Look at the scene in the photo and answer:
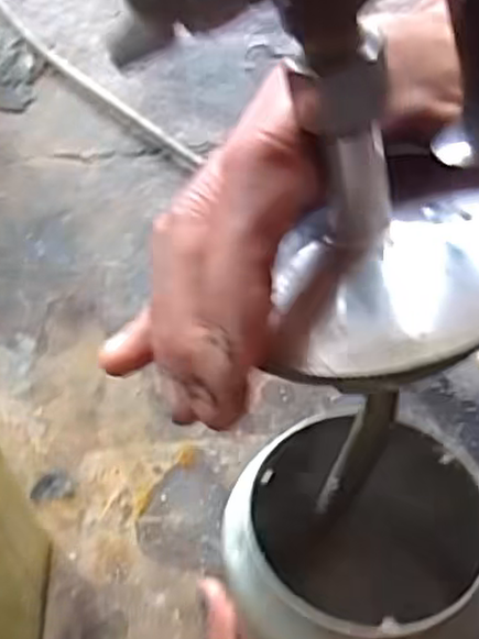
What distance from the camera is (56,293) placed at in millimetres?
629

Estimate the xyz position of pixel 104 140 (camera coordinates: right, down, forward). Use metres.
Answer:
(-0.138, -0.175, 0.745)

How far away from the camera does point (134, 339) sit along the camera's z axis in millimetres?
208

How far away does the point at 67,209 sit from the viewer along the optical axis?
68.0 cm

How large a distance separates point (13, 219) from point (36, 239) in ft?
0.112

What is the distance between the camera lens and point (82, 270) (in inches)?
25.48

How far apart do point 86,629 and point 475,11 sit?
43.8 cm

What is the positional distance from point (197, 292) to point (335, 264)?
34mm

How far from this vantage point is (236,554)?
0.855 ft

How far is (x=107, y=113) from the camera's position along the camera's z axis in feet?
2.518

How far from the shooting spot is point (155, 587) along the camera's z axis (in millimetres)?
493

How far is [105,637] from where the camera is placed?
471 millimetres

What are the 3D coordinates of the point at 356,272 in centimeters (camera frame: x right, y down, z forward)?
(2.6, -1.0, 18.2)

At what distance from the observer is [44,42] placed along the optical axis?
818mm

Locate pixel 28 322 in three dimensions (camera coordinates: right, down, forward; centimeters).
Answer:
(-18.0, 0.4, 61.1)
